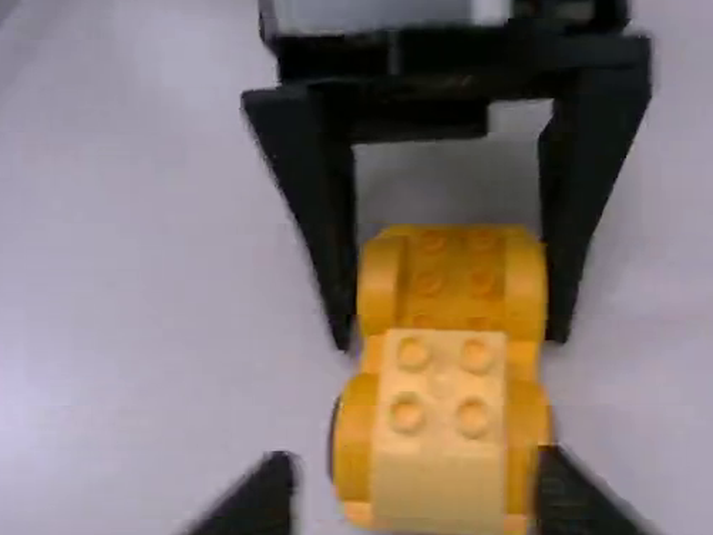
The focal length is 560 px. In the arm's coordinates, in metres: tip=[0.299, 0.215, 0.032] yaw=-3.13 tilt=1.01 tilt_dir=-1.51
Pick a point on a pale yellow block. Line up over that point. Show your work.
Pale yellow block: at (439, 447)
Spot straight below the gripper: (434, 516)
Gap right in the picture ≈ 0.001 m
Gap up in the picture ≈ 0.014 m
Picture right, in the arm's axes = (cos(yaw), sin(yaw)) = (cos(-3.13), sin(-3.13)) = (-1.000, -0.012)
Picture up, in the arm's axes = (-sin(yaw), cos(yaw)) = (0.012, -1.000)
Move = gap right · picture right + gap up · picture up = 0.001 · (-1.000, -0.012) + 0.014 · (0.012, -1.000) = (-0.001, -0.014) m
New position = tip + move = (0.299, 0.215) + (-0.001, -0.014) = (0.298, 0.201) m
Distance to move = √((-0.001)² + (-0.014)²) = 0.014 m
Lined up to begin with (within 0.02 m)? 0.014 < 0.02, so yes
